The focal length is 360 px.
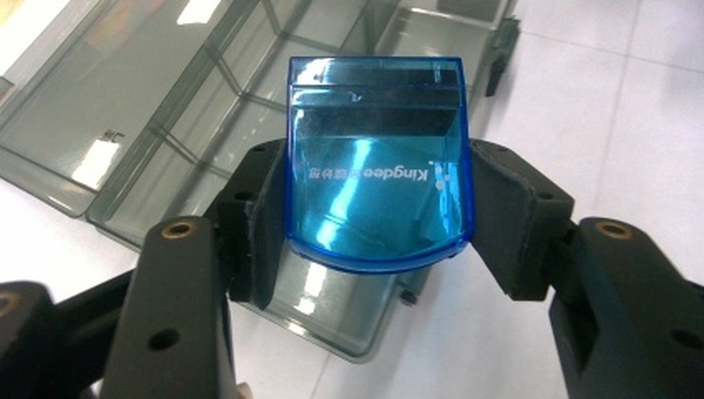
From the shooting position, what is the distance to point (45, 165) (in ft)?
0.677

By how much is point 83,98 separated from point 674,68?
344 millimetres

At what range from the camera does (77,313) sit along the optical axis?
6.8 centimetres

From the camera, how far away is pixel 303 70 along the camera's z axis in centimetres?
10.6

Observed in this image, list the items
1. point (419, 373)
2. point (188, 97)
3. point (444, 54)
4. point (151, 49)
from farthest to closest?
point (151, 49) > point (444, 54) > point (188, 97) > point (419, 373)

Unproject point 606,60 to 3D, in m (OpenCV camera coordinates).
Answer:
(0.143, -0.078, 0.200)

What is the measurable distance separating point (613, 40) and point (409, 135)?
18.4cm

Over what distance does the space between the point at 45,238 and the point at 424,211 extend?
8.35 inches

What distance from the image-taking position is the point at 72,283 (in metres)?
0.185

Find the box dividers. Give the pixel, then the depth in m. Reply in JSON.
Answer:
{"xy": [180, 147], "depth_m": 0.202}

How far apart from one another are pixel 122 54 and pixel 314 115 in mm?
204

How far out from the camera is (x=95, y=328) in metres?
0.068

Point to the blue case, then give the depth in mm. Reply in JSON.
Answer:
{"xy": [381, 167], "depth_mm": 100}

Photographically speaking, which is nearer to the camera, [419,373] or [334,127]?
[334,127]

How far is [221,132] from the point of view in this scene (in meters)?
0.203

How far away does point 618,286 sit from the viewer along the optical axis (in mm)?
60

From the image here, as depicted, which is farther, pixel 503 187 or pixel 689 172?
pixel 689 172

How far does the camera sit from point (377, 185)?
0.099 meters

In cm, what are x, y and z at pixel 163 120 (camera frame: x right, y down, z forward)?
(-8.9, -3.7, 16.9)
